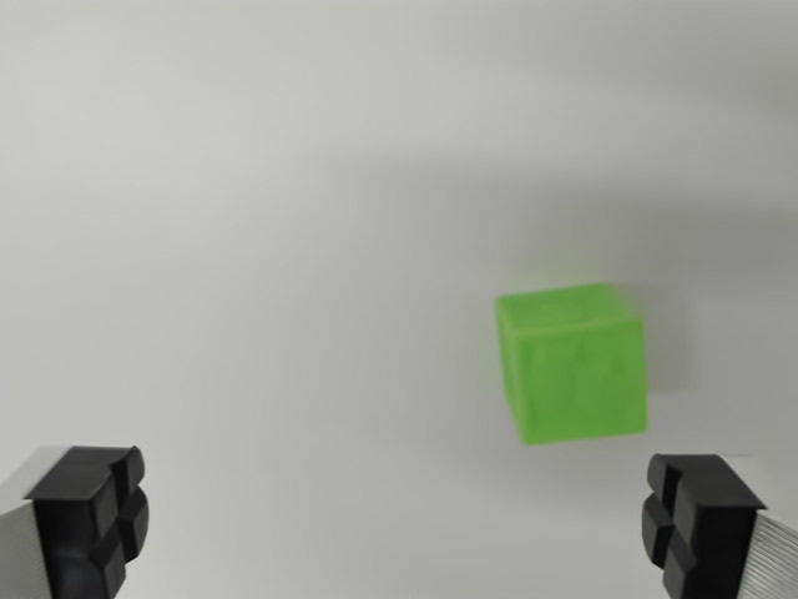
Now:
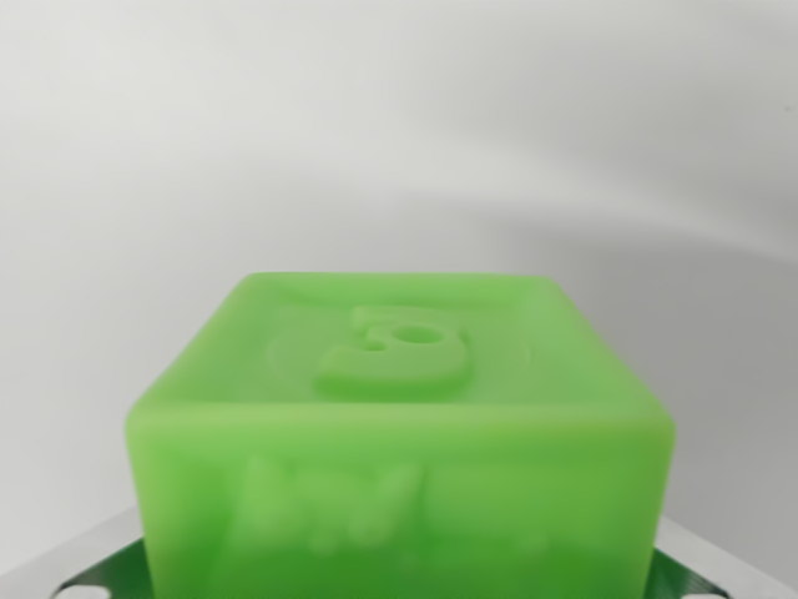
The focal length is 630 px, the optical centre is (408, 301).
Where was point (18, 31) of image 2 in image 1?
[254, 204]
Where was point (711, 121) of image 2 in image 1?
[733, 191]
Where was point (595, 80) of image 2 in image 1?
[647, 176]
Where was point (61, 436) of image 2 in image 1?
[299, 468]
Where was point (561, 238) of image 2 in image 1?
[637, 284]
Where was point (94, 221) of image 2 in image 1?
[312, 319]
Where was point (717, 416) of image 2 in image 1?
[768, 393]
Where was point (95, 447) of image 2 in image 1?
[322, 473]
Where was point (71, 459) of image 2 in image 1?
[306, 484]
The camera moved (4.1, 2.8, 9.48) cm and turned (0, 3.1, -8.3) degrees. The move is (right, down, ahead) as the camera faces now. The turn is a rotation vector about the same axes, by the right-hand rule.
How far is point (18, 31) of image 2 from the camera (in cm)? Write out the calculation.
In image 1: (254, 204)
Lens distortion: small
With the camera's turn undone = (254, 204) rotated by (0, -3.1, 8.3) degrees = (233, 179)
Shift in x = 233 - 18 = 215 px
Pixels from centre = 233 - 408 = -175 px
Depth = (focal length · move right - pixels from centre · move ahead) / shift = (630 · 4.1 - (-175) · 9.48) / 215 = (2583 - (-1659)) / 215 = 4242 / 215 = 19.7 cm
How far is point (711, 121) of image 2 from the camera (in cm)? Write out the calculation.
In image 1: (733, 191)
Lens distortion: small
With the camera's turn undone = (733, 191) rotated by (0, -3.1, 8.3) degrees = (703, 238)
Shift in y = 238 - 121 = 117 px
Pixels from centre = 238 - 301 = -63 px
Depth = (focal length · move down - pixels from centre · move ahead) / shift = (630 · 2.8 - (-63) · 9.48) / 117 = (1764 - (-597.24)) / 117 = 2361.24 / 117 = 20.2 cm
